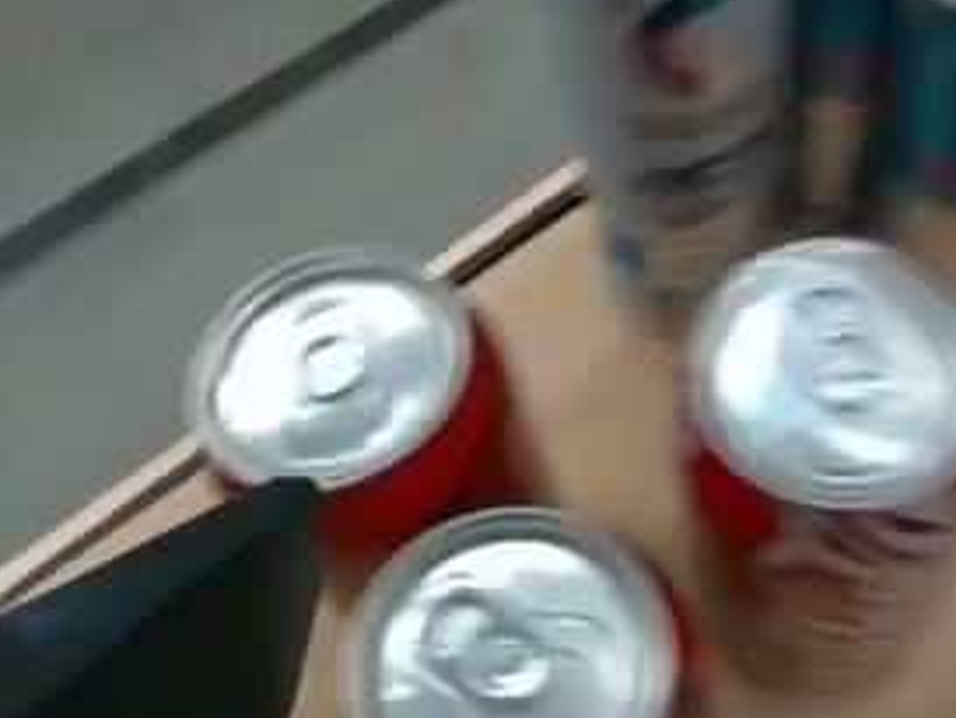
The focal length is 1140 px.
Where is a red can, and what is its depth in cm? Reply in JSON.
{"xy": [348, 373], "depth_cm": 21.7}
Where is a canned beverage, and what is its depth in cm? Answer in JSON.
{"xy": [838, 425], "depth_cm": 19.9}
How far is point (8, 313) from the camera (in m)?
1.505
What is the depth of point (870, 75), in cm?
29.8
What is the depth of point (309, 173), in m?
1.572
